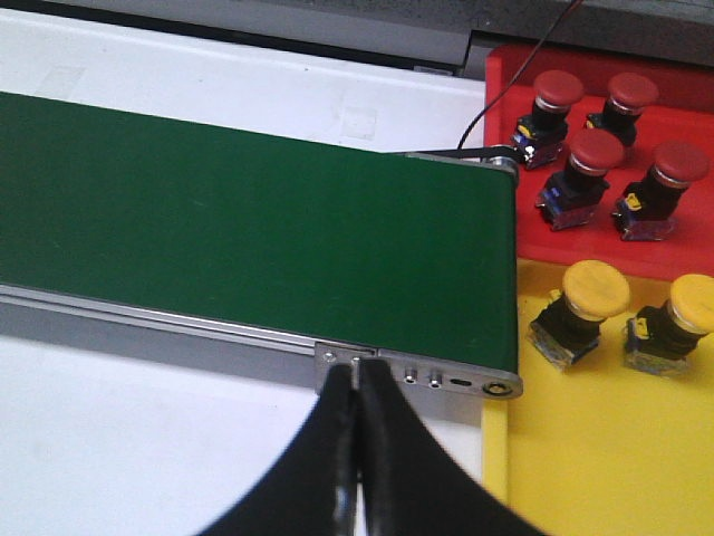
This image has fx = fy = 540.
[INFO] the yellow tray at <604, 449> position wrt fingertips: 15 centimetres to the right, 16 centimetres down, 17 centimetres forward
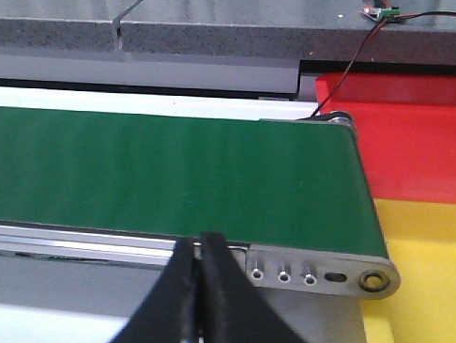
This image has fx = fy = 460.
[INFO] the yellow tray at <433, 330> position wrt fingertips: 14 centimetres to the right, 13 centimetres down, 12 centimetres forward
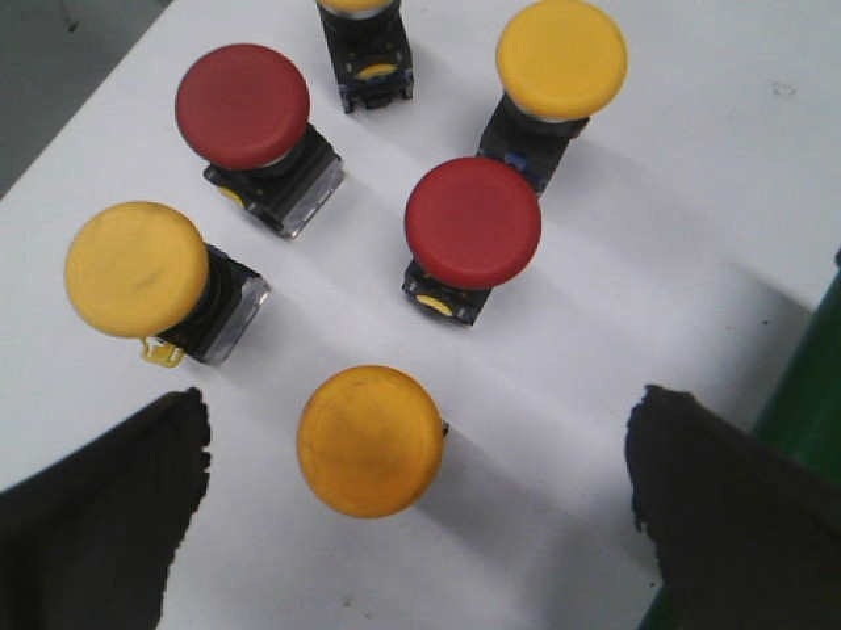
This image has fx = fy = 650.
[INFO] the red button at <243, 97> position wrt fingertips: 5 centimetres to the left, 6 centimetres up, 10 centimetres forward
